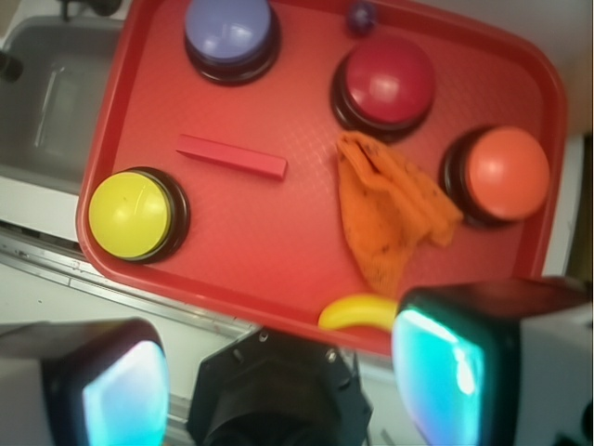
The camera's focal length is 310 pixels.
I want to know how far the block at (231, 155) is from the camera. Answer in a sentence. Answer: Relative to the camera, the block at (231, 155) sits at a depth of 0.239 metres.
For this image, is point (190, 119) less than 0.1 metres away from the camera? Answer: No.
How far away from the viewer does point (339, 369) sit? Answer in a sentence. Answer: Point (339, 369) is at a depth of 0.261 metres.
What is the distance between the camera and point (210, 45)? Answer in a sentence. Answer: Seen from the camera, point (210, 45) lies at a depth of 0.242 metres.
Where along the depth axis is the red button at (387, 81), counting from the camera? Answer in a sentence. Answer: The camera is separated from the red button at (387, 81) by 0.231 metres.
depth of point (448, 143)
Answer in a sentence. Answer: The depth of point (448, 143) is 0.261 metres.
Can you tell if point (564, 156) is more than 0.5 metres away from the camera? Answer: No.
